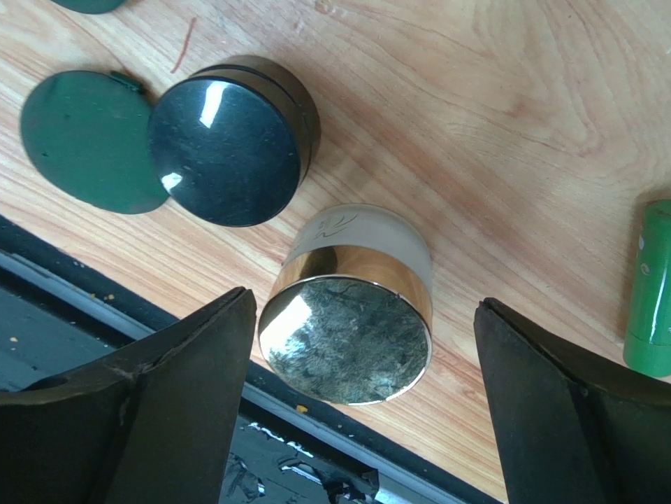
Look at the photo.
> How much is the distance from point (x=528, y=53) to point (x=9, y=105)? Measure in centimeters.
approximately 17.9 cm
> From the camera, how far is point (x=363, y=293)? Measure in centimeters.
approximately 13.1 cm
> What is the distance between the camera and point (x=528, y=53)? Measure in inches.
approximately 5.2 in
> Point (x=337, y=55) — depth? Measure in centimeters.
approximately 14.1 cm
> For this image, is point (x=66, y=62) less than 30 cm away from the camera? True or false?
true
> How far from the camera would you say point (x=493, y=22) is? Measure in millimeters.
approximately 129 mm
